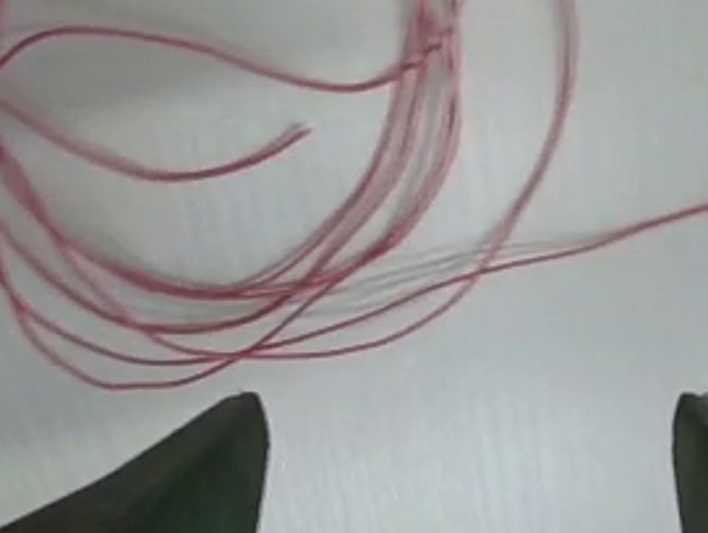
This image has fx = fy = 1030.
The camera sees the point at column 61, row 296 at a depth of 9.0 in.
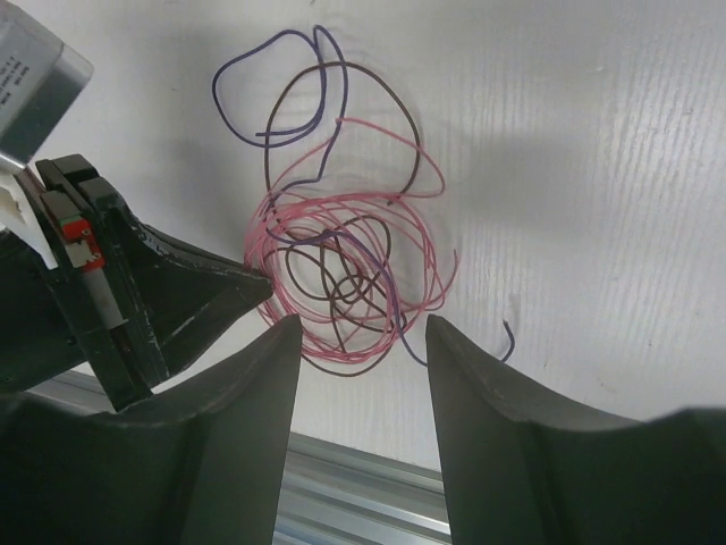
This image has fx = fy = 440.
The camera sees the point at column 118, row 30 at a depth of 10.5 in.
